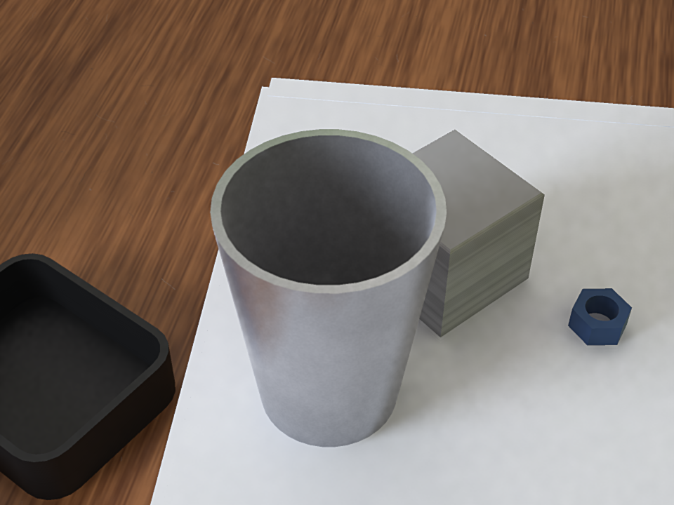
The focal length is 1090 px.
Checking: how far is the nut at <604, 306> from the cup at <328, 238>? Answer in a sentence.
Taking depth into account, the nut at <604, 306> and the cup at <328, 238> are 113mm apart.
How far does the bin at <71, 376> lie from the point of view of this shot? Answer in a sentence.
Relative to the camera, the bin at <71, 376> sits at a depth of 884mm.
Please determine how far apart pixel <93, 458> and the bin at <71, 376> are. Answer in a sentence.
The real-world distance between pixel <93, 458> and the bin at <71, 376> is approximately 95mm.
